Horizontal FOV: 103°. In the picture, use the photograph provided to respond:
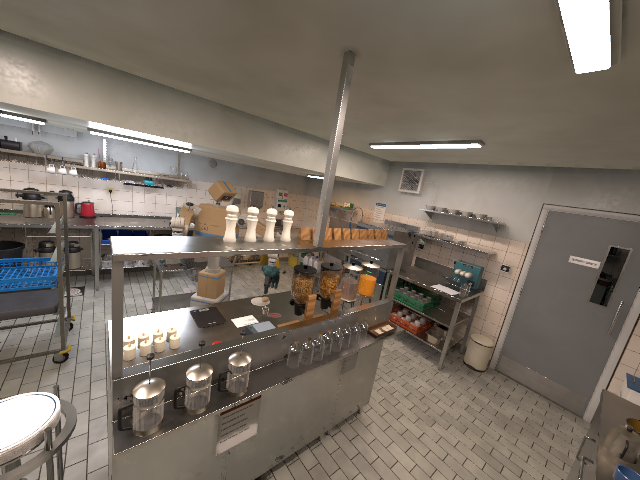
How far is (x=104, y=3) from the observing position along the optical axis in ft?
3.632

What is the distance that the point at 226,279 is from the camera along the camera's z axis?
4.489 metres

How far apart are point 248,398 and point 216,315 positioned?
2.245ft

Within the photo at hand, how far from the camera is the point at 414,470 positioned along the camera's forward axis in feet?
5.920

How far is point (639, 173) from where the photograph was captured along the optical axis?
229.2 cm

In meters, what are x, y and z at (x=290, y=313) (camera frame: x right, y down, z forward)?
(-0.217, 0.540, 1.871)

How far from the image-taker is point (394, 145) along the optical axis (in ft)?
9.299

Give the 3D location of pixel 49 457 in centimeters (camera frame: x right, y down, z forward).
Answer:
(-90.7, 73.0, 85.5)

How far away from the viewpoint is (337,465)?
175.3 centimetres

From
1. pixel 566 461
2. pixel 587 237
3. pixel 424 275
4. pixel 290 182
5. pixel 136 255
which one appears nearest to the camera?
pixel 136 255

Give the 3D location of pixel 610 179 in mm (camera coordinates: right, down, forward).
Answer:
(2762, -575, 2422)

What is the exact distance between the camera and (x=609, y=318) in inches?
96.14

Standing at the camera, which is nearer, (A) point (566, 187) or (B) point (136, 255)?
(B) point (136, 255)

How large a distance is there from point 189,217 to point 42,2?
1289 mm

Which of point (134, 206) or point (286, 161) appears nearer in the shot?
point (286, 161)

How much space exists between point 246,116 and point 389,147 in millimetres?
1587

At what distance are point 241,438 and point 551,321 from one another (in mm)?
3250

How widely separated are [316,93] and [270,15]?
77.9 centimetres

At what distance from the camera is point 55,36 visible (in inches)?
60.34

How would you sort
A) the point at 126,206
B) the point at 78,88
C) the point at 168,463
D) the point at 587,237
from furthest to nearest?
the point at 126,206, the point at 587,237, the point at 78,88, the point at 168,463

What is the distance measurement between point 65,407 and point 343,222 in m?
4.435

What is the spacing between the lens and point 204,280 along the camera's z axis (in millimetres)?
2258

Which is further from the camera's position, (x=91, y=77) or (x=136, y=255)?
(x=91, y=77)
